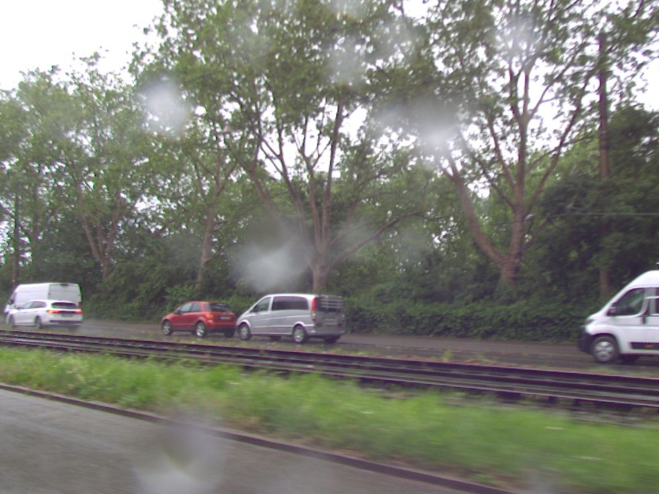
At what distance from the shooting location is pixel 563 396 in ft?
30.2

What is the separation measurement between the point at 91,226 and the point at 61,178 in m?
5.73

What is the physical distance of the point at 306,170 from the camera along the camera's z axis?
1802 inches

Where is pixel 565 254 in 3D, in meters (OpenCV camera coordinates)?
(8.85, 0.25, 25.25)

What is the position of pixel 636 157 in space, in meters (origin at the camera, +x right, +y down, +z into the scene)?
(10.80, -3.07, 23.61)

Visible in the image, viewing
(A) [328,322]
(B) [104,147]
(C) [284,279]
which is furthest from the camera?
(B) [104,147]

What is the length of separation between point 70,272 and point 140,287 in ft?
24.8

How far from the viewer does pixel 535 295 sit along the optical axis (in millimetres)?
26509

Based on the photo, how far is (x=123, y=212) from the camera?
49.1 metres

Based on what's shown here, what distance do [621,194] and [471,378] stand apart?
14.9m

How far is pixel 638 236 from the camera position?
22.4m

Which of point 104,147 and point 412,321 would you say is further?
point 104,147

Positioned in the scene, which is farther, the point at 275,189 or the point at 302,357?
the point at 275,189

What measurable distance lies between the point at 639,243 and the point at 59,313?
24947 millimetres

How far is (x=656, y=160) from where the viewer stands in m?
23.5

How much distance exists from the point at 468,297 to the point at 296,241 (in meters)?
11.4

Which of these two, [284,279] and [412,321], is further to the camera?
[284,279]

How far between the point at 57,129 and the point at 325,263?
20108 millimetres

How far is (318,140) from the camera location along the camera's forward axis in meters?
40.2

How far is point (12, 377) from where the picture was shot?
38.2 feet

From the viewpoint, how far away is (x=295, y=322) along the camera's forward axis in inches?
1030

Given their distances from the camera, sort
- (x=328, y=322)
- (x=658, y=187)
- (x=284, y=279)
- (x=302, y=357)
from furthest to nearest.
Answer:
(x=284, y=279) → (x=328, y=322) → (x=658, y=187) → (x=302, y=357)

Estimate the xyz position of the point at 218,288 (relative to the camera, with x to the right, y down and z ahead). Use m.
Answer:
(-6.33, 2.40, 40.60)
